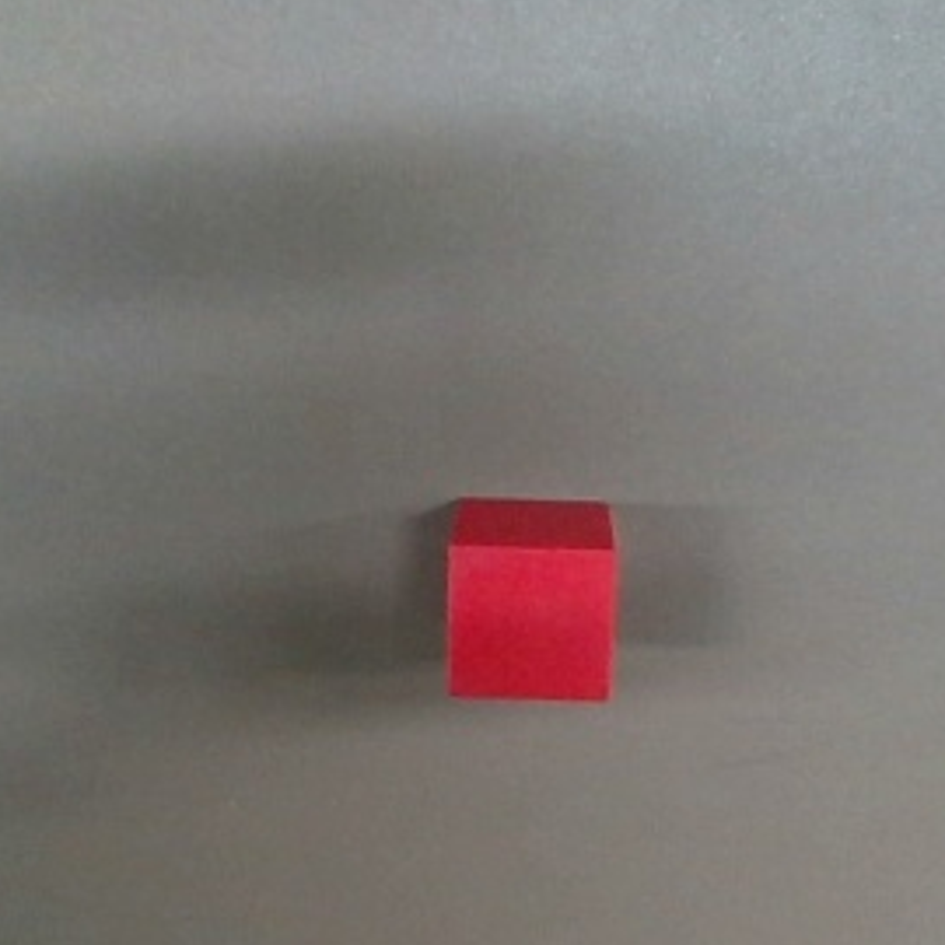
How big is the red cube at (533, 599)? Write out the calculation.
Actual size: about 4.4 cm
Opposite edges: (533, 502), (533, 698)
Apparent size = 698 - 502 = 196 px
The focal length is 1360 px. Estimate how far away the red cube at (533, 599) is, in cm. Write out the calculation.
Distance = focal length * actual size / apparent size = 1360 * 4.4 / 196 = 30.5 cm
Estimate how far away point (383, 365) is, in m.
0.30
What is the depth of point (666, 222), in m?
0.29
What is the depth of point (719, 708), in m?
0.33
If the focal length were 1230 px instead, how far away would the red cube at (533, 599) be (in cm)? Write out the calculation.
Distance = focal length * actual size / apparent size = 1230 * 4.4 / 196 = 27.6 cm
